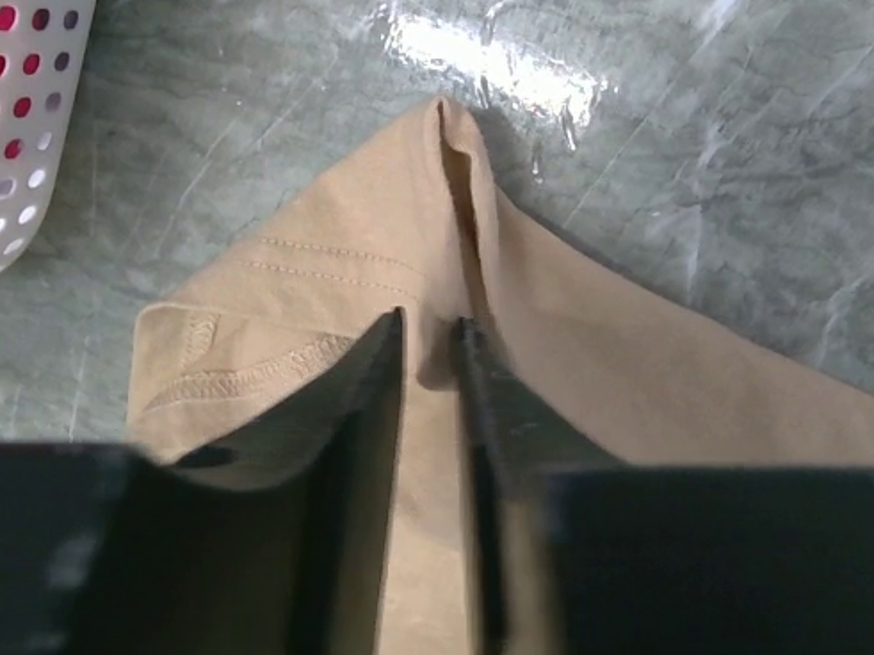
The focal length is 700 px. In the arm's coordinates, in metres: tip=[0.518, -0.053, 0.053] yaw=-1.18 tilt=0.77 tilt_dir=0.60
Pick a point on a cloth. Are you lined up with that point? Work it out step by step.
Cloth: at (410, 226)
Going straight down, the gripper lands at: (446, 314)
Error right in the image: about -0.011 m
Error up in the image: about 0.020 m
Image right, in the arm's axes = (cos(yaw), sin(yaw)) = (cos(-1.18), sin(-1.18)) = (0.381, -0.925)
Image up, in the arm's axes = (-sin(yaw), cos(yaw)) = (0.925, 0.381)
Move = error right * image right + error up * image up = -0.011 * (0.381, -0.925) + 0.020 * (0.925, 0.381) = (0.014, 0.018) m
Target = tip + move = (0.518, -0.053) + (0.014, 0.018) = (0.532, -0.035) m
Length of the move = sqrt(0.014^2 + 0.018^2) = 0.023 m
Lined up (within 0.02 m)? 0.023 >= 0.02, so no
